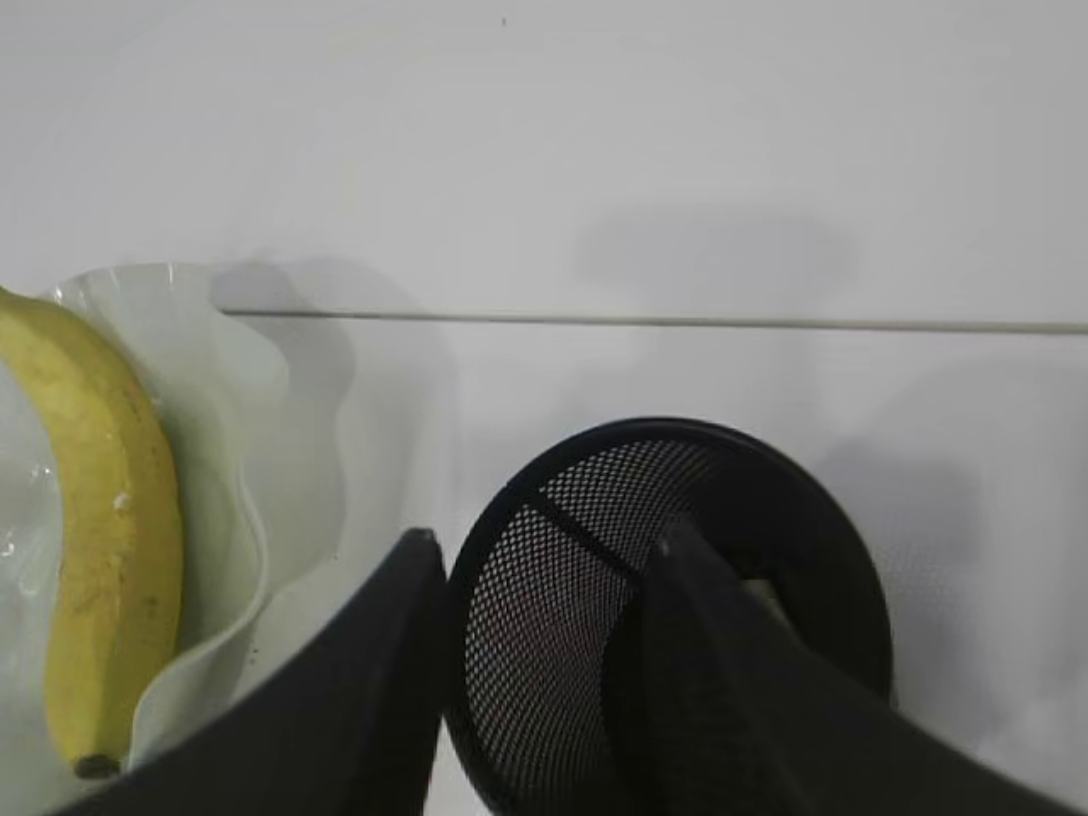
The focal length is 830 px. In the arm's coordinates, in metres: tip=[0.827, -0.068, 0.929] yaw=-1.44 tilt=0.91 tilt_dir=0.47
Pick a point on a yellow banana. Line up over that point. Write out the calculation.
Yellow banana: pixel (119, 595)
Where the gripper would land: (722, 644)
Gap right in the picture ≈ -0.198 m
Gap up in the picture ≈ 0.024 m
Picture right, in the arm's axes = (cos(yaw), sin(yaw)) = (cos(-1.44), sin(-1.44)) = (0.130, -0.991)
Picture up, in the arm's axes = (-sin(yaw), cos(yaw)) = (0.991, 0.130)
Move = gap right × picture right + gap up × picture up = -0.198 × (0.130, -0.991) + 0.024 × (0.991, 0.130) = (-0.002, 0.199) m
Goal = tip + move = (0.827, -0.068) + (-0.002, 0.199) = (0.825, 0.131) m
Distance to move = √((-0.002)² + 0.199²) = 0.199 m
Lined up to begin with (within 0.02 m)? 0.199 ≥ 0.02, so no
